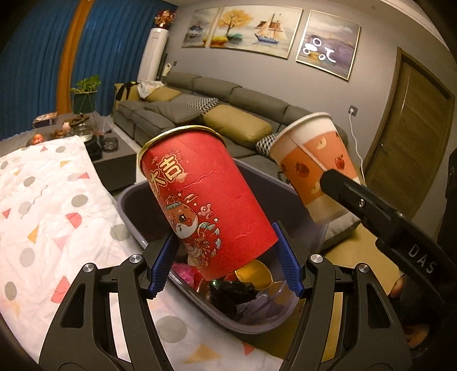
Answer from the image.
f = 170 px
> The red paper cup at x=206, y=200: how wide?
5 cm.
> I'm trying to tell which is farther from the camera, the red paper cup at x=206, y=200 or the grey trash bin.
The grey trash bin.
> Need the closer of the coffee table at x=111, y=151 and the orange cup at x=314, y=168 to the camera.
The orange cup.
